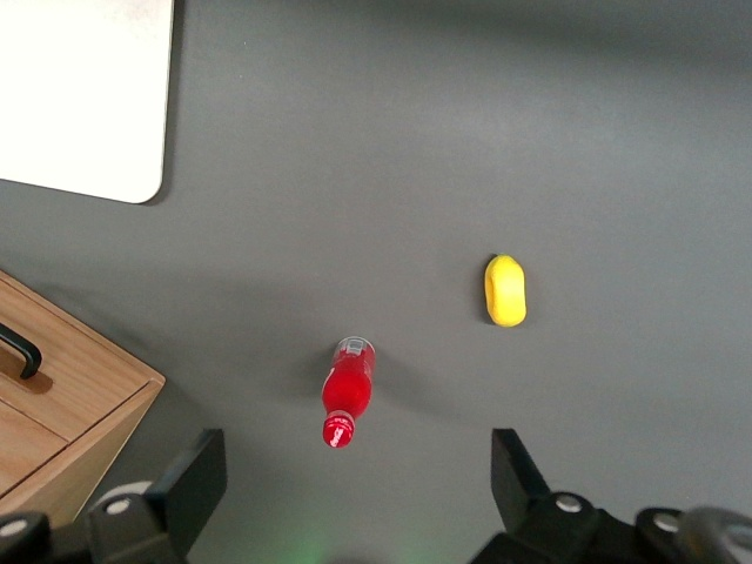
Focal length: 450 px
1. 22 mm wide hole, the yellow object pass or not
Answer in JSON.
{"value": false}
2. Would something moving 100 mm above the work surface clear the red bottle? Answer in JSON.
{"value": false}
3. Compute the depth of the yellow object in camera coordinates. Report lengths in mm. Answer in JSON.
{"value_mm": 519}
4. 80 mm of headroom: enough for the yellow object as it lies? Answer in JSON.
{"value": true}
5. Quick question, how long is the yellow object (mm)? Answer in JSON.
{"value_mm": 83}
